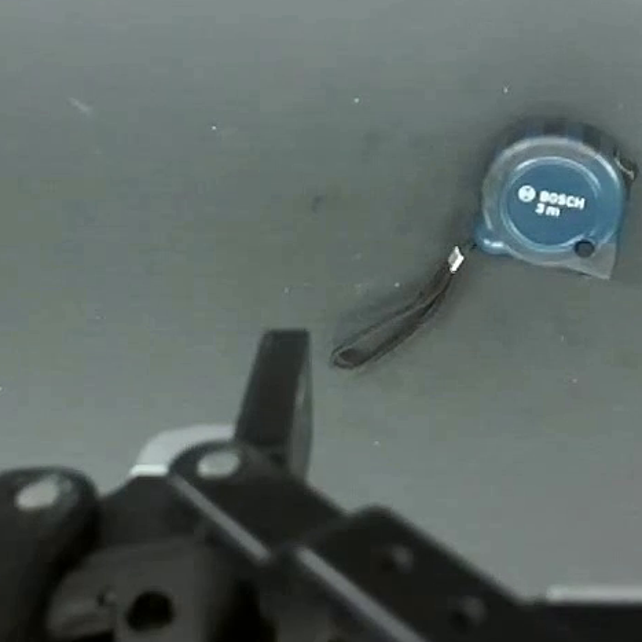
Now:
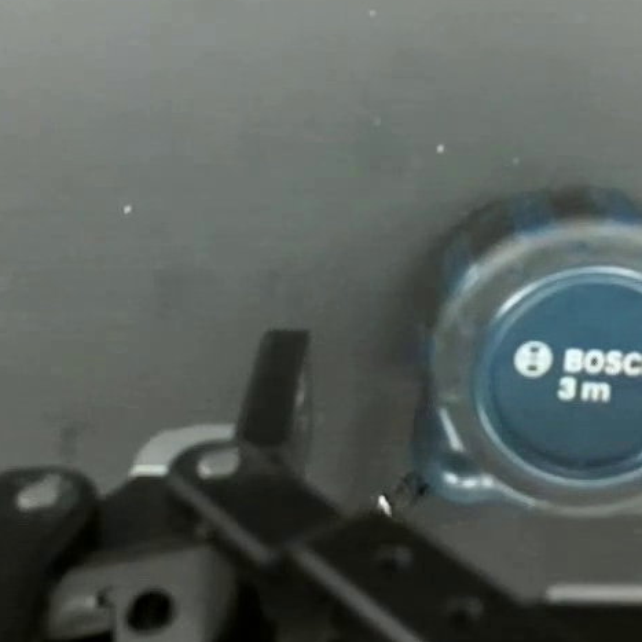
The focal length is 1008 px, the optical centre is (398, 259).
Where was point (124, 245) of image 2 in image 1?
[351, 118]
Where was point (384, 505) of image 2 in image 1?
[457, 253]
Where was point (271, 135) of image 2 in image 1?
[425, 74]
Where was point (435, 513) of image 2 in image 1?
[480, 260]
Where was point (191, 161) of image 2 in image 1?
[387, 82]
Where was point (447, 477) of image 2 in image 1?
[485, 241]
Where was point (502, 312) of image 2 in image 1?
[515, 171]
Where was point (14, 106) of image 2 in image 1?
[308, 48]
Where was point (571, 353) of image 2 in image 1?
[543, 193]
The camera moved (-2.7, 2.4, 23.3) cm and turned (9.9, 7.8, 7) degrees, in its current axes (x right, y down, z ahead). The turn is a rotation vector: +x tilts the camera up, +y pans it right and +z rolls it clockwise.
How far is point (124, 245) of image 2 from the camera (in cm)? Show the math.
In image 1: (351, 118)
Lens distortion: small
Without the rotation = (351, 118) rotated by (-9.9, -7.8, -7) degrees = (206, 307)
Disparity in x = 206 - 124 = 82 px
Pixels from centre = 206 - 398 = -192 px
Depth = (focal length * move right - pixels from centre * move ahead) / disparity = (1008 * (-2.7) - (-192) * 23.3) / 82 = (-2721.6 - (-4473.6)) / 82 = 1752 / 82 = 21.4 cm
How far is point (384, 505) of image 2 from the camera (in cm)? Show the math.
In image 1: (457, 253)
Lens distortion: small
Without the rotation = (457, 253) rotated by (-9.9, -7.8, -7) degrees = (329, 430)
Disparity in y = 430 - 505 = -75 px
Pixels from centre = 430 - 259 = 171 px
Depth = (focal length * move down - pixels from centre * move ahead) / disparity = (1008 * 2.4 - 171 * 23.3) / (-75) = (2419.2 - 3984.3) / (-75) = -1565.1 / (-75) = 20.9 cm
